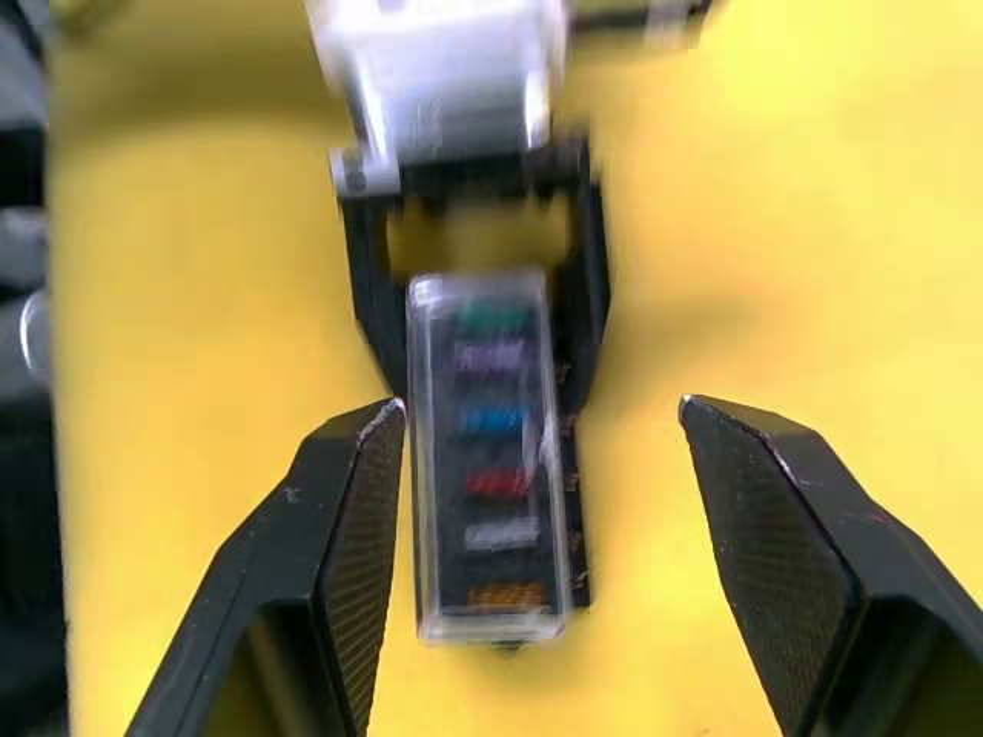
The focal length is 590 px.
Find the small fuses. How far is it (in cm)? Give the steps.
Location: (495, 446)
Edges: (479, 272), (495, 639)
Span in pixels = sqrt((495 - 479)^2 + (639 - 272)^2) = 367 px
Physical span: about 9.6 cm
Distance = focal length * physical span / span in pixels = 590 * 9.6 / 367 = 15.4 cm
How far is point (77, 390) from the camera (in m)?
0.214
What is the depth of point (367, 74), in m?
0.132
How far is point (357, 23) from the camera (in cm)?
12.1
